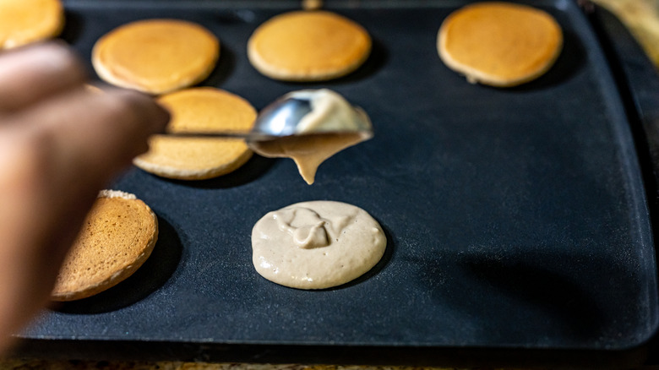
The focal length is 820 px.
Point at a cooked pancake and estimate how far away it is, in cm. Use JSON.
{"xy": [155, 55], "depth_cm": 59.0}
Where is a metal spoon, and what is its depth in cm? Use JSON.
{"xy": [279, 122], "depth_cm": 42.7}
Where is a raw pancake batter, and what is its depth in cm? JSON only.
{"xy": [316, 245], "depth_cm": 45.8}
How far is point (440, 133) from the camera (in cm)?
54.7
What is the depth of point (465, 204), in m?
0.498
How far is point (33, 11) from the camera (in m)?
0.630
